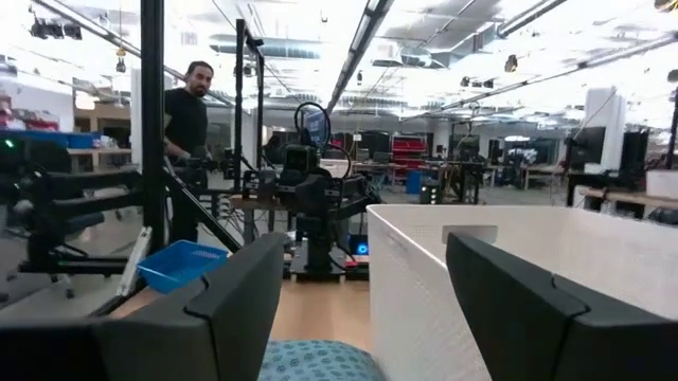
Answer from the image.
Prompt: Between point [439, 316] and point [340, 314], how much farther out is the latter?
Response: Approx. 390 mm

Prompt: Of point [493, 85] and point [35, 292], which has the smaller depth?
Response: Point [35, 292]

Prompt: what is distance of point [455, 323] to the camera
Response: Approx. 196 mm

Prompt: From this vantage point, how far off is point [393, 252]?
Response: Approx. 295 mm

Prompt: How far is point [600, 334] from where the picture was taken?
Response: Approx. 53 mm

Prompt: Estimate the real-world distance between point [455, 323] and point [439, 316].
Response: Approx. 20 mm

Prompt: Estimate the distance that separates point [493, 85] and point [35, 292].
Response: Approx. 6188 mm

